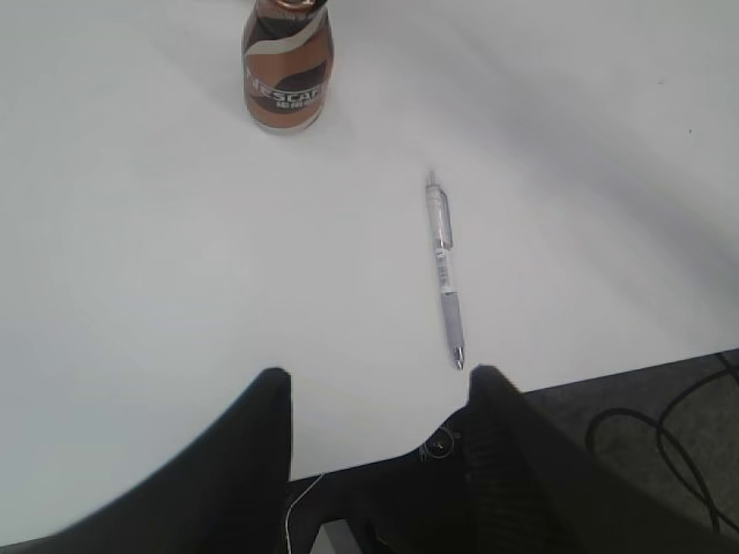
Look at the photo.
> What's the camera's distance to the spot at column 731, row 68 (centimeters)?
51.6 centimeters
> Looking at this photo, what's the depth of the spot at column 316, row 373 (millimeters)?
388 millimeters
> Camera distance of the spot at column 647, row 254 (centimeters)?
46.0 centimeters
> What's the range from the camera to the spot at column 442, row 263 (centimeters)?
41.6 centimeters
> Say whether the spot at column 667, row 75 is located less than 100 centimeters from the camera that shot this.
yes
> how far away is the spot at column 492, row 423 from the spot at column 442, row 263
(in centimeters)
32.1 centimeters
